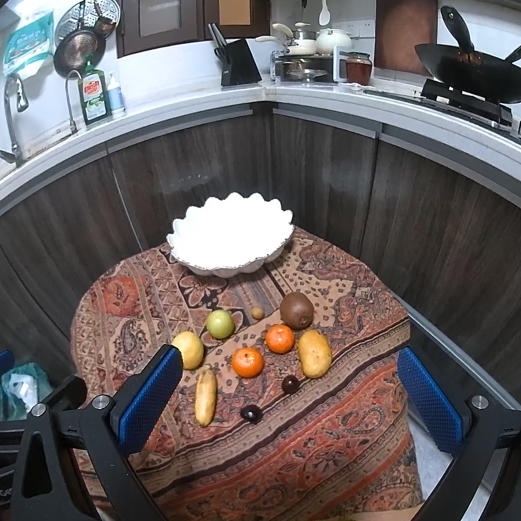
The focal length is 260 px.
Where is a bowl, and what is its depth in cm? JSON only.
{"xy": [230, 237], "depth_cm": 62.2}
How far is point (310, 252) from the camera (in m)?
0.58
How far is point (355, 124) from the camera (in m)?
0.43
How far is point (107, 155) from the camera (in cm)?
46.4
